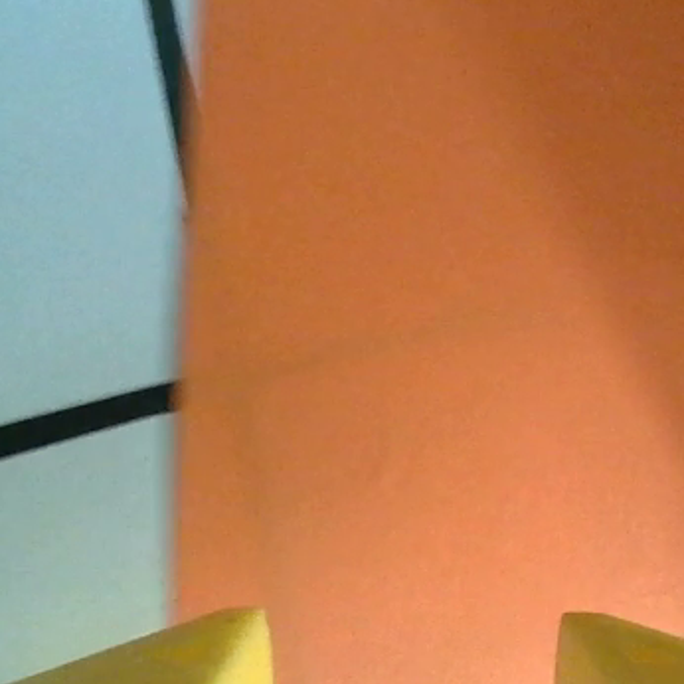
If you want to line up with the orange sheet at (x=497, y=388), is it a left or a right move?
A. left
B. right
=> B.
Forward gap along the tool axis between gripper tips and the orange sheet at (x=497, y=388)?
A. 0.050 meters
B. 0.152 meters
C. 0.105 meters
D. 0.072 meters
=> A.
